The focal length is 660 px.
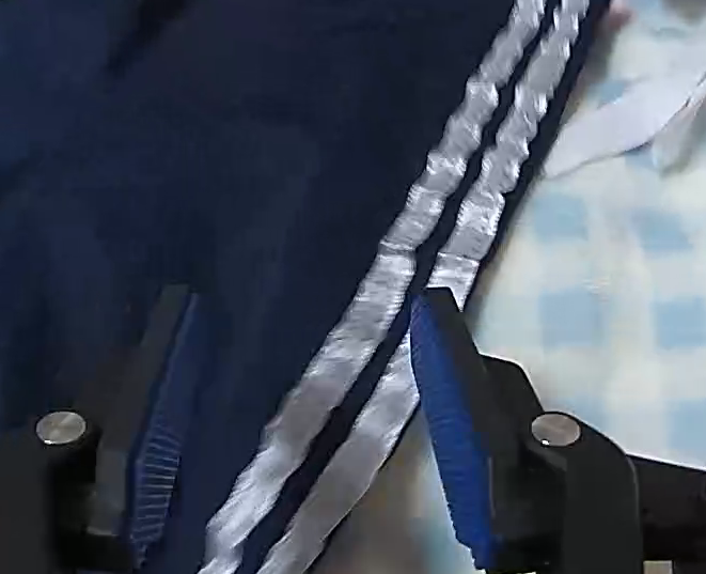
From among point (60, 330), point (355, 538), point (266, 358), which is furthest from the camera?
point (60, 330)

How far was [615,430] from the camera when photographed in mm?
141

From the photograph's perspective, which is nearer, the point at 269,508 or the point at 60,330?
the point at 269,508

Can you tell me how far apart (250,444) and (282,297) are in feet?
0.135

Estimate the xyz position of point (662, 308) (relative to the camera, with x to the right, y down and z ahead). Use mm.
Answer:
(76, 8, 150)

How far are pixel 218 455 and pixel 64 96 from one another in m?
0.175

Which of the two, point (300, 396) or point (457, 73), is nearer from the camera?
point (300, 396)

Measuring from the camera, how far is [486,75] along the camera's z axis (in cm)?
20.0

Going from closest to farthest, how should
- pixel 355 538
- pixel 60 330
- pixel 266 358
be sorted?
pixel 355 538 → pixel 266 358 → pixel 60 330

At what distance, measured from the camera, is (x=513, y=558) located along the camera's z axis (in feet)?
0.243

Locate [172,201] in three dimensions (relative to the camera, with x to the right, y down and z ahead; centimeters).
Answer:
(-5.9, -2.7, 20.7)

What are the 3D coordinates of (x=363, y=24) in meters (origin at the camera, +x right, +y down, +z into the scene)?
(0.005, -0.094, 0.223)

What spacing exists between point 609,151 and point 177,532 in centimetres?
15.3

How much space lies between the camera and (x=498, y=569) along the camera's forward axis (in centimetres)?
7.5

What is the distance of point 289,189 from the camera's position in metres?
0.195

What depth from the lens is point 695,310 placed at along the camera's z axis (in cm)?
14.7

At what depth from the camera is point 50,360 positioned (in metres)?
0.191

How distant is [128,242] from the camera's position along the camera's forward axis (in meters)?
0.204

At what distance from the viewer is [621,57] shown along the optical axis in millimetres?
197

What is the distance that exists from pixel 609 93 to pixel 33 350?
0.656 ft

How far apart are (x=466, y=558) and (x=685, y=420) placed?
0.188 ft

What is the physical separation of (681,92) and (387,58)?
9.9 cm
